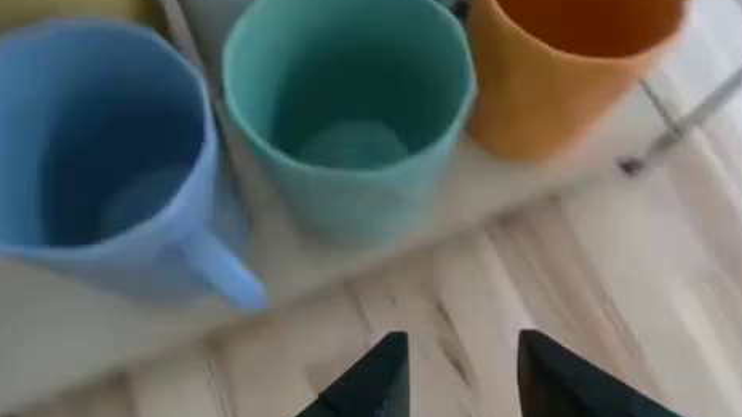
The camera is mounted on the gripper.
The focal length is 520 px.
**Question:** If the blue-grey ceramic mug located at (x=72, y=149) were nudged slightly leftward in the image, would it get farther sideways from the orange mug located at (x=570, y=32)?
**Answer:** yes

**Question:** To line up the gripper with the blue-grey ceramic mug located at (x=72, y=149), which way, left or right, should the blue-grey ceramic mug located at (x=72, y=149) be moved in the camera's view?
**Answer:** right

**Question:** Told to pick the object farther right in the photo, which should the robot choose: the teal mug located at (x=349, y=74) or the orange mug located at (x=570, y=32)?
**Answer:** the orange mug

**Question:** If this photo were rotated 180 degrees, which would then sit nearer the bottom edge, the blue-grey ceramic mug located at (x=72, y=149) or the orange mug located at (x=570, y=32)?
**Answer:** the orange mug

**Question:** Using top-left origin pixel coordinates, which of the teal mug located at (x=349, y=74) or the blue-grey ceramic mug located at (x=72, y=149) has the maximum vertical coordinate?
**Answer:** the blue-grey ceramic mug

